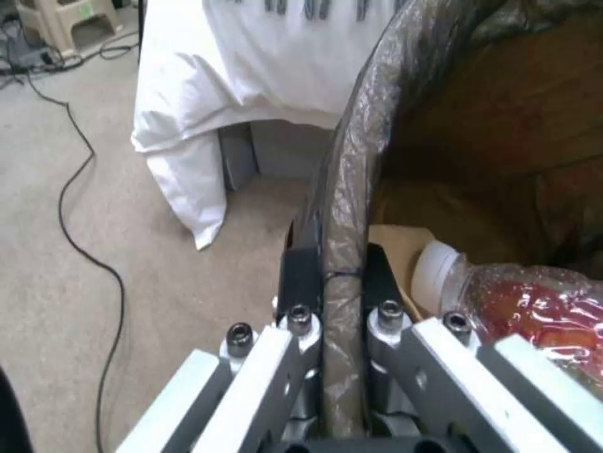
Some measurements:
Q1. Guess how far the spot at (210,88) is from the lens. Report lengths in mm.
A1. Roughly 622 mm.

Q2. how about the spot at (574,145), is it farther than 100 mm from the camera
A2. Yes

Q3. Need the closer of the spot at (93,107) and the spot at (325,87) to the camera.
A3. the spot at (325,87)

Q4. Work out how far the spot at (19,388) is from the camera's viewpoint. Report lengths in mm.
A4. About 585 mm.

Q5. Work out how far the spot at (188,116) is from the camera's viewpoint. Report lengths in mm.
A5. 627 mm from the camera.

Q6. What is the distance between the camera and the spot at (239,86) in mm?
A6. Estimated at 633 mm.

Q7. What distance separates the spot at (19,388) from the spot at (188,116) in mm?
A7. About 514 mm apart.

